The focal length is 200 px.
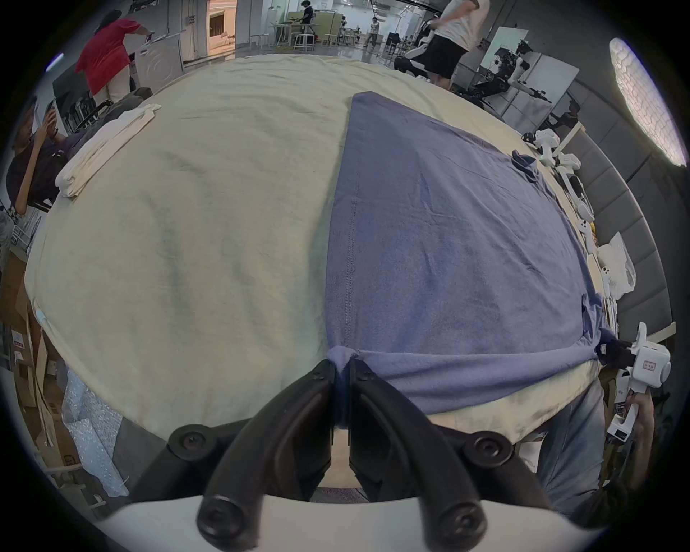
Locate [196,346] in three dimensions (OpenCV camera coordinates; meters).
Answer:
(-0.102, 0.048, 0.110)

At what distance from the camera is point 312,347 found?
12.9 centimetres

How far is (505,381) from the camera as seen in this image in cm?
14.2

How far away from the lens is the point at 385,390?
75 millimetres

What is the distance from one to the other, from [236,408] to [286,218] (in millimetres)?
148

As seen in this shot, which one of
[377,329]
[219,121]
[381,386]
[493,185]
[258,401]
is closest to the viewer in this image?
[381,386]

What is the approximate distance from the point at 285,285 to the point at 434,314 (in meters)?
0.118

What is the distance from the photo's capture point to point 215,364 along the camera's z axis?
0.361 feet

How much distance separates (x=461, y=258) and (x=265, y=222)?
0.182 metres

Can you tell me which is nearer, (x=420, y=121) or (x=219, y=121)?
(x=219, y=121)

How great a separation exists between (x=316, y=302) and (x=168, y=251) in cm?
13.4

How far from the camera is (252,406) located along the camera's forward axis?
107 millimetres

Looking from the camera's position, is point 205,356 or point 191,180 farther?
point 191,180

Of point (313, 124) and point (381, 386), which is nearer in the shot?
point (381, 386)

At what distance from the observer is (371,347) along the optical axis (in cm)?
13.7

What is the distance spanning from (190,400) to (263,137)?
0.894 feet

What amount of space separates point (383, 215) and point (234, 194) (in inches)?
5.47

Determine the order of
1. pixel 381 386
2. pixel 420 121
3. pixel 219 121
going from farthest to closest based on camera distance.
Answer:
pixel 420 121 > pixel 219 121 > pixel 381 386

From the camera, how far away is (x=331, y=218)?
0.166 metres

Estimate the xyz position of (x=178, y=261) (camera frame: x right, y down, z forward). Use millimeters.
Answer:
(-134, -12, 127)

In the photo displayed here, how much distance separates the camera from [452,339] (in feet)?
0.498

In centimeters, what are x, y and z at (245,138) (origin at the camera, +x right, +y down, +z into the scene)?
(-12.2, -16.9, 19.1)

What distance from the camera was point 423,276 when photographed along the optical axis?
16.4 cm
